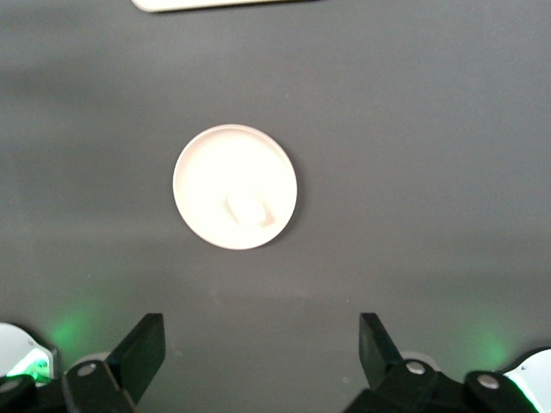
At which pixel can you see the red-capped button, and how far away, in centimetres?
This image doesn't seem to have a red-capped button in it.
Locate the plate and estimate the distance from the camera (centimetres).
x=207, y=172, 53.8cm
